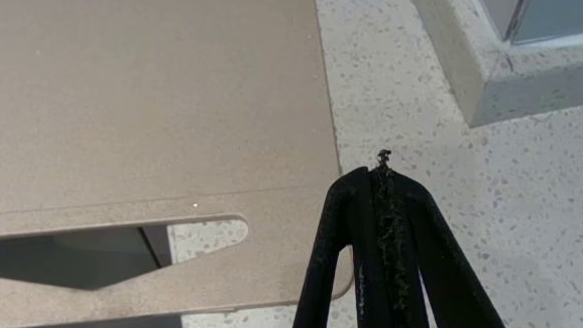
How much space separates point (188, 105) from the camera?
0.36 metres

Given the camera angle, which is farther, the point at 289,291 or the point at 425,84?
the point at 425,84

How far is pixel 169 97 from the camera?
14.37 inches

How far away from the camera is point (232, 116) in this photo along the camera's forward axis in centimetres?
35.8

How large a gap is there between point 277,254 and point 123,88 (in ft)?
0.43

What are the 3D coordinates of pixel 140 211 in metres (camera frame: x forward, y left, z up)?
(0.329, 0.075, -0.025)

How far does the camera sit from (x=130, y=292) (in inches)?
12.05

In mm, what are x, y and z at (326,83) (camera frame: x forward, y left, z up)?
(369, -20, 44)

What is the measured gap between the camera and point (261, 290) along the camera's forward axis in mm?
307

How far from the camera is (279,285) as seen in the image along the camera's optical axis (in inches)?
12.14

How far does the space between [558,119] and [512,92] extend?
4.2 centimetres

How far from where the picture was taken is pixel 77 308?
30.3 cm

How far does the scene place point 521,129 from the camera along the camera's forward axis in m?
0.35

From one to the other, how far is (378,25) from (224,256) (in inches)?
6.76

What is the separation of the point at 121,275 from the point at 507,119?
22.1cm

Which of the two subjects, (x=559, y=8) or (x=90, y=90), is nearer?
(x=559, y=8)

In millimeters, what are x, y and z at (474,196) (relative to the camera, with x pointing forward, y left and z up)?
(335, -95, -17)

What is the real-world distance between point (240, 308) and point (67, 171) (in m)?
0.12

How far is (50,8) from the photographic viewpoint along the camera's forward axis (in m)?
0.40

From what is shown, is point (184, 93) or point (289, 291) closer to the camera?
point (289, 291)

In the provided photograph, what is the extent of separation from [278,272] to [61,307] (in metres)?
0.10
